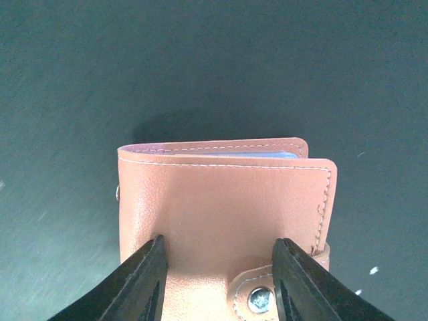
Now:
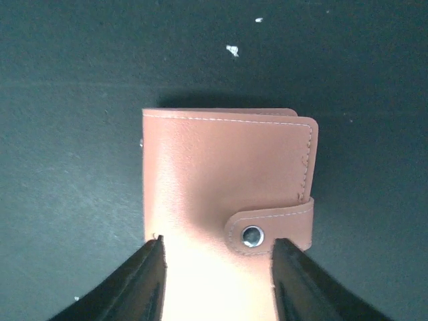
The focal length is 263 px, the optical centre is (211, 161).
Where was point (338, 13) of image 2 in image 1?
out of view
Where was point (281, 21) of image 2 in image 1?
out of view
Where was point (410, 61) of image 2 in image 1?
out of view
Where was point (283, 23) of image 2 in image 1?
out of view
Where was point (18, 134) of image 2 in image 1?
out of view
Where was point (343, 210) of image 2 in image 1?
out of view
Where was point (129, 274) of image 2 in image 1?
on the gripper
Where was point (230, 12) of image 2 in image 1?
out of view
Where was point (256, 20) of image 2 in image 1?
out of view
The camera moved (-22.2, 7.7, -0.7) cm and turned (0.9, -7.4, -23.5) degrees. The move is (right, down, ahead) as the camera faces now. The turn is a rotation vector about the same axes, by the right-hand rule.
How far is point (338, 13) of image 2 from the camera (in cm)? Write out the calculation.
Same point in image 1: out of view, so can't triangulate
Depth ≈ 12.2 cm
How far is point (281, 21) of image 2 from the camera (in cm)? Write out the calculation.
Same point in image 1: out of view, so can't triangulate
Depth ≈ 12.3 cm
